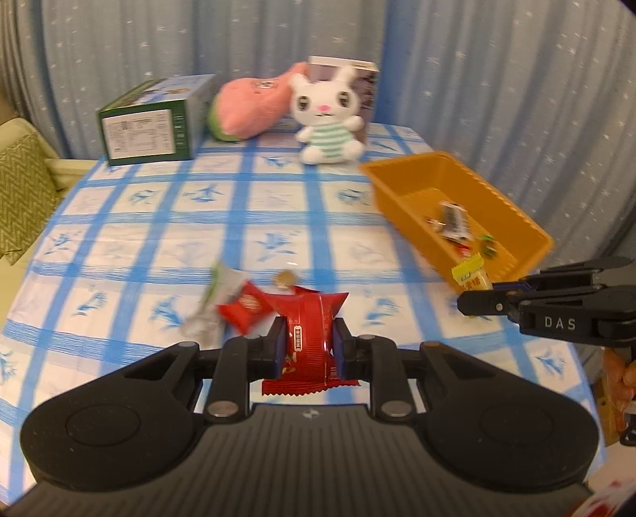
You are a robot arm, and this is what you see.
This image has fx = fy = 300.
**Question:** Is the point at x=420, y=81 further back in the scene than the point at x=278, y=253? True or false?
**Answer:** True

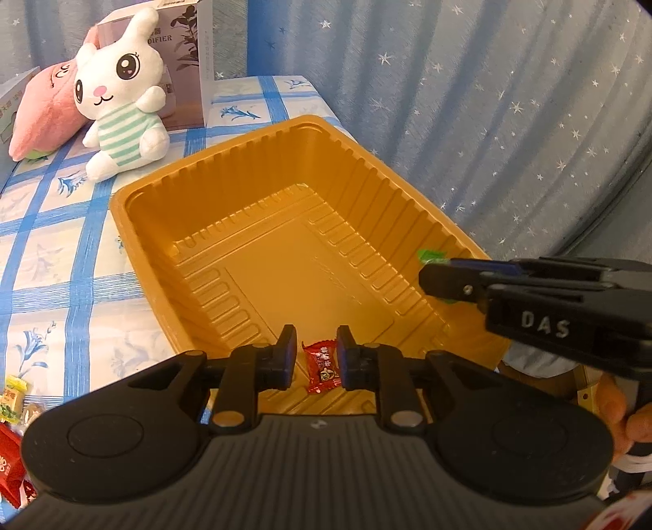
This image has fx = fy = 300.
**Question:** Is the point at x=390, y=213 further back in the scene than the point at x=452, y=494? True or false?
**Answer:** True

